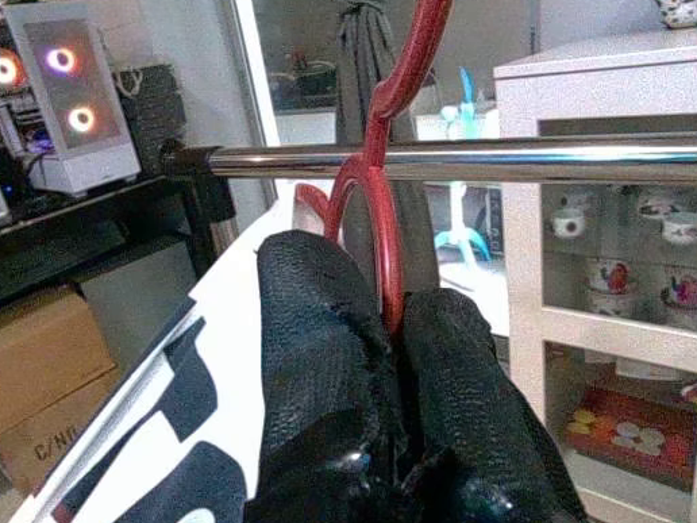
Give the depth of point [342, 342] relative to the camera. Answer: 6.6 centimeters
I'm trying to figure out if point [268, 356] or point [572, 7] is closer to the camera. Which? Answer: point [268, 356]
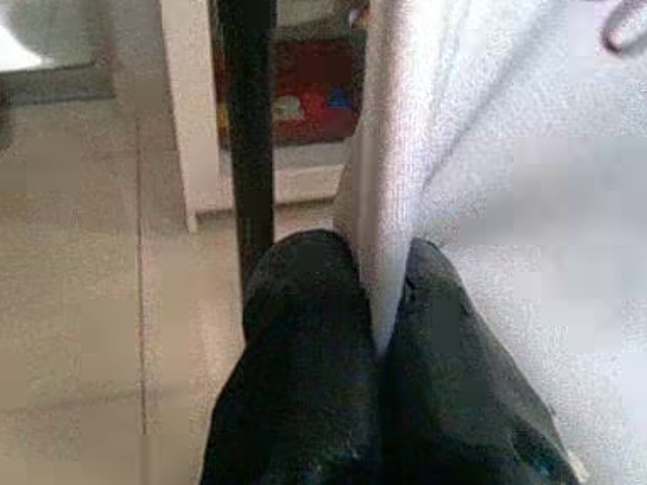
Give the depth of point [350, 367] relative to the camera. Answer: 6.5 centimeters
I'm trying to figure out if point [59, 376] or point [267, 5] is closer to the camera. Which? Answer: point [267, 5]
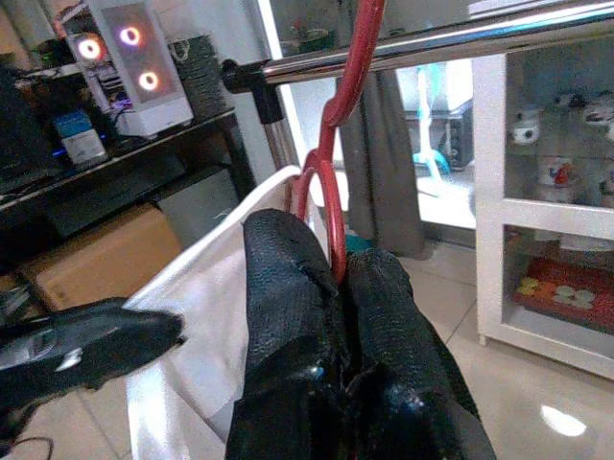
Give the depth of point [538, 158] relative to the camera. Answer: 85.6 centimeters
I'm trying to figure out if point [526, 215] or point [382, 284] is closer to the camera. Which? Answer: point [382, 284]
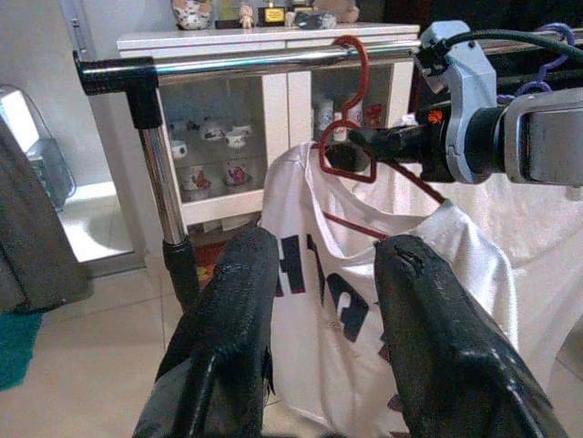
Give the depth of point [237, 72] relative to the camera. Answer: 33.0 centimeters
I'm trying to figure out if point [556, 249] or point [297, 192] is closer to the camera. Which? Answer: point [297, 192]
